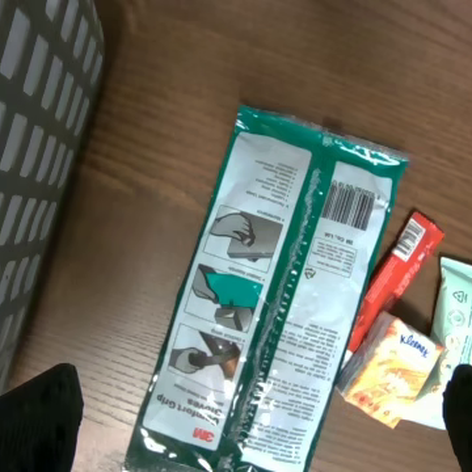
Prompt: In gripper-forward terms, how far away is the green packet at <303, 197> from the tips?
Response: 23.5 centimeters

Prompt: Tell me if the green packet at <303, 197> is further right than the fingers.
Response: Yes

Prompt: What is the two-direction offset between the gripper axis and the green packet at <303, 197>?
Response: 3.2 centimeters right / 4.5 centimeters down

